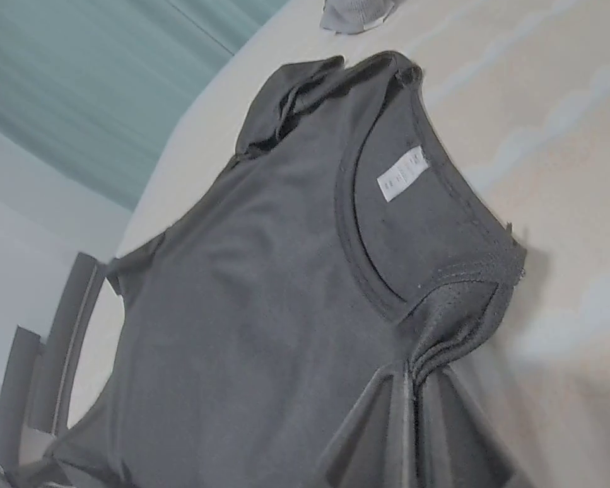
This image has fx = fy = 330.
Camera distance of the spot at pixel (514, 421)? Measure in m.
0.085
Check which of the spot at pixel (510, 282) and the spot at pixel (364, 231) is farther from the camera.
spot at pixel (364, 231)
please estimate depth for the spot at pixel (503, 371)
Measure in m.
0.094
What is the Euclidean distance between the spot at pixel (503, 371) and the spot at pixel (364, 231)? Measure in m.
0.097
ok so the spot at pixel (236, 161) and the spot at pixel (417, 26), which one is further away from the camera in this shot
spot at pixel (236, 161)
i need the depth for the spot at pixel (265, 376)
Measure in m.
0.187
I'm wondering how far the spot at pixel (514, 421) is from the spot at pixel (236, 161). Measure in m.
0.364
